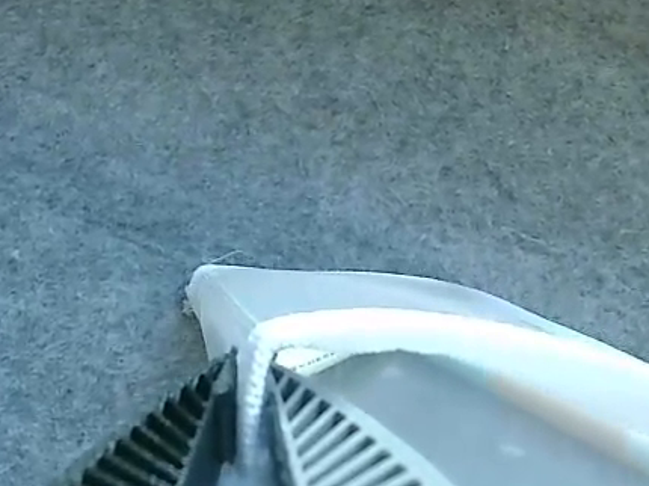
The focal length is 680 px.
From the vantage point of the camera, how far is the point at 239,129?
1.122 feet

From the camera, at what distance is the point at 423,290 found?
0.32m

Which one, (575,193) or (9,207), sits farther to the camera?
(575,193)

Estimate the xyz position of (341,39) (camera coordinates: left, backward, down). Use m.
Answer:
(-0.009, -0.371, -0.108)

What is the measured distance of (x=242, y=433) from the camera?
0.12 metres

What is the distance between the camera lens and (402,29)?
1.243ft

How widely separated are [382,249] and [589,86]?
15.1cm

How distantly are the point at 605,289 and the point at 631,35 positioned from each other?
6.07 inches

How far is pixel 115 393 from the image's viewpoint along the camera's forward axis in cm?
28.5

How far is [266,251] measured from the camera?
31.9 centimetres

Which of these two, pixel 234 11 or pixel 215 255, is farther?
pixel 234 11

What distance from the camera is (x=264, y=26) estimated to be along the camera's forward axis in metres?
0.37

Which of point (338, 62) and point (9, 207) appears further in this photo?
point (338, 62)

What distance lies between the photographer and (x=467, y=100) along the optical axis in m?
0.37

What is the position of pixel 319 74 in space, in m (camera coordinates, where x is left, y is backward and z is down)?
(0.003, -0.361, -0.088)

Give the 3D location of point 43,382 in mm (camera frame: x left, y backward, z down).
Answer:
(120, -282, 60)

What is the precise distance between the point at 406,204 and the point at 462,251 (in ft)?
0.12

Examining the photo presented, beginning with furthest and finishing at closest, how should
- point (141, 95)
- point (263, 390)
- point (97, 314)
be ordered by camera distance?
1. point (141, 95)
2. point (97, 314)
3. point (263, 390)

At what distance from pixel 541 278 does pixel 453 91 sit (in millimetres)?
108

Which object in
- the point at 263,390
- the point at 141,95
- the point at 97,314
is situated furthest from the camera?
the point at 141,95

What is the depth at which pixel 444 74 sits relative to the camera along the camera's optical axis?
37.1cm

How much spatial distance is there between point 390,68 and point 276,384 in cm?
27.5

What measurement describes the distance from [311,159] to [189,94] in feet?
0.23
